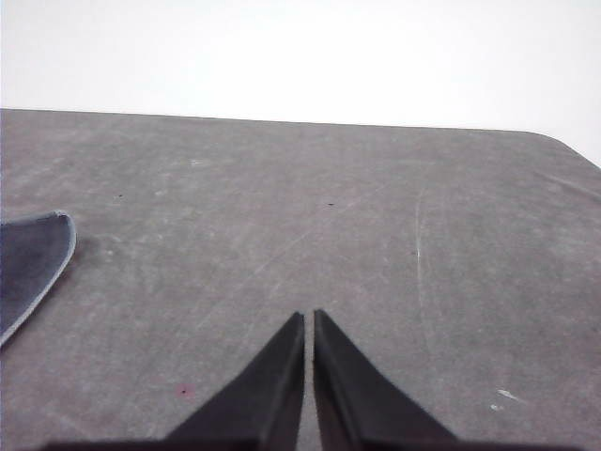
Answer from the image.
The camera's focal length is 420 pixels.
camera range gap pixel x=457, y=190 over pixel x=16, y=408:
26.7 cm
farther from lens, pixel x=339, y=15 or pixel x=363, y=399:
pixel x=339, y=15
nearer item, pixel x=274, y=43 vs pixel x=458, y=362:
pixel x=458, y=362
camera-to-pixel x=544, y=45 distance:
64.0 cm
spatial distance pixel x=458, y=362 to pixel x=16, y=408:
26.3 cm
